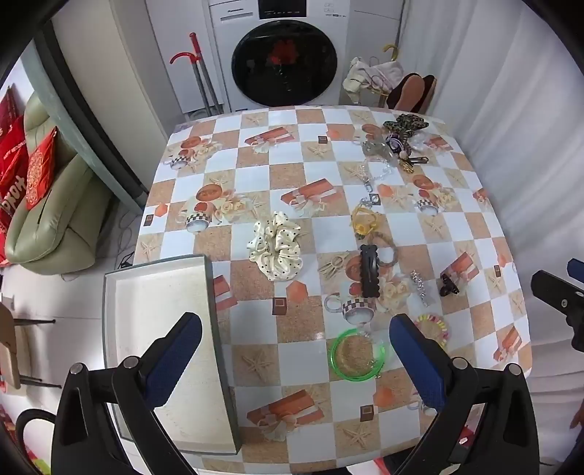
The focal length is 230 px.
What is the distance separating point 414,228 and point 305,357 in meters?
0.28

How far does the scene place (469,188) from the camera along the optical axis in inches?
15.84

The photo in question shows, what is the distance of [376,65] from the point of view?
68.1cm

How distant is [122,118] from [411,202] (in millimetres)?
1045

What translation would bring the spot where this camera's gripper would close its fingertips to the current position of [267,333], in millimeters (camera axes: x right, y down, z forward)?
(-38, 82, 167)

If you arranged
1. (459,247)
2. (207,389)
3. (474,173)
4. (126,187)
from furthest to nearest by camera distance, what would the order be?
(126,187) → (474,173) → (459,247) → (207,389)

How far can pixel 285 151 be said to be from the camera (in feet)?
1.41

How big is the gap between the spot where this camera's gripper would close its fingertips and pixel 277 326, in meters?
0.19

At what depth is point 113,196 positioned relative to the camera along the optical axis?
108.9cm

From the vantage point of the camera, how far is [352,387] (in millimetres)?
264

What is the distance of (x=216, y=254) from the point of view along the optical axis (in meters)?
0.34

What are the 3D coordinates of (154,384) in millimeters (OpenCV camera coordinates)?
(-52, 50, 61)

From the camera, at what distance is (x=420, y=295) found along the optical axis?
0.31m

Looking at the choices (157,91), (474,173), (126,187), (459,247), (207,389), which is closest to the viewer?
(207,389)

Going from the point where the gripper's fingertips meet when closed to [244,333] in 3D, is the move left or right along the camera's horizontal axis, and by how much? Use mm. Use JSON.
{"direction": "left", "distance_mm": 71}

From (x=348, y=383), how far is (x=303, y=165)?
1.250 feet

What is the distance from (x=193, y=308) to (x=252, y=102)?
1.06m

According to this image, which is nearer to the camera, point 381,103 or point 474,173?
point 474,173

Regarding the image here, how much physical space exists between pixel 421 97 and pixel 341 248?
79.6cm

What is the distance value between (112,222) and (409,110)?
64.72 inches

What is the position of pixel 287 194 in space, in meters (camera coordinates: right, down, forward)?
(-0.012, -0.098, 0.388)

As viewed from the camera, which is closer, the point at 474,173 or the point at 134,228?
the point at 474,173

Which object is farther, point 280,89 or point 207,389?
point 280,89

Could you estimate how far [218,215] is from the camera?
373mm

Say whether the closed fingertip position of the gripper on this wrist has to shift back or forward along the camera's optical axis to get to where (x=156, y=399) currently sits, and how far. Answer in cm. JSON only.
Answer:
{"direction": "back", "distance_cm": 7.2}

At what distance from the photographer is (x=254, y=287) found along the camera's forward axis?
0.32m

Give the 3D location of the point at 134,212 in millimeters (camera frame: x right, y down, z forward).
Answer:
(-882, -208, 1004)
